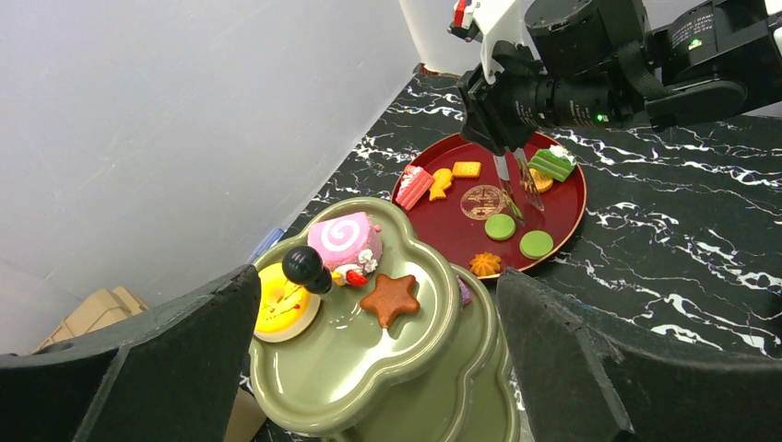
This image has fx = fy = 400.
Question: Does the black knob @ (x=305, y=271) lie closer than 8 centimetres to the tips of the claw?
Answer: No.

